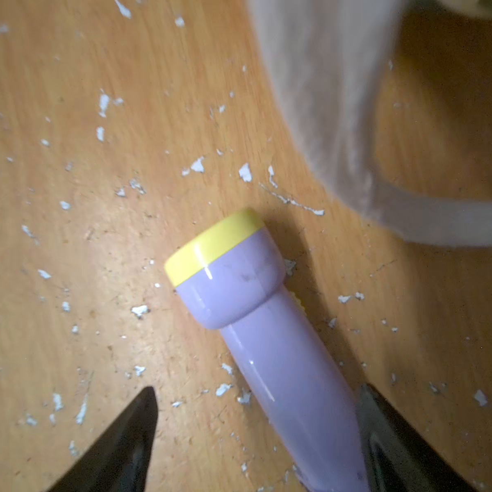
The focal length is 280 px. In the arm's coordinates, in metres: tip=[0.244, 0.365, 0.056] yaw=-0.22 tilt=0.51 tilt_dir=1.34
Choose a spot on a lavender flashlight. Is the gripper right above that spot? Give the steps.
Lavender flashlight: at (260, 333)
Going straight down, the gripper lands at: (257, 386)
Gap right in the image ~ 0.001 m
Gap up in the image ~ 0.021 m
Image right, in the arm's axes = (cos(yaw), sin(yaw)) = (cos(-0.22), sin(-0.22)) = (0.976, -0.218)
Image up, in the arm's axes = (-sin(yaw), cos(yaw)) = (0.218, 0.976)
Move = gap right * image right + gap up * image up = 0.001 * (0.976, -0.218) + 0.021 * (0.218, 0.976) = (0.006, 0.020) m
New position = tip + move = (0.244, 0.365) + (0.006, 0.020) = (0.250, 0.385) m
Distance to move = sqrt(0.006**2 + 0.020**2) = 0.021 m
Lined up (within 0.02 m)? 0.021 >= 0.02, so no
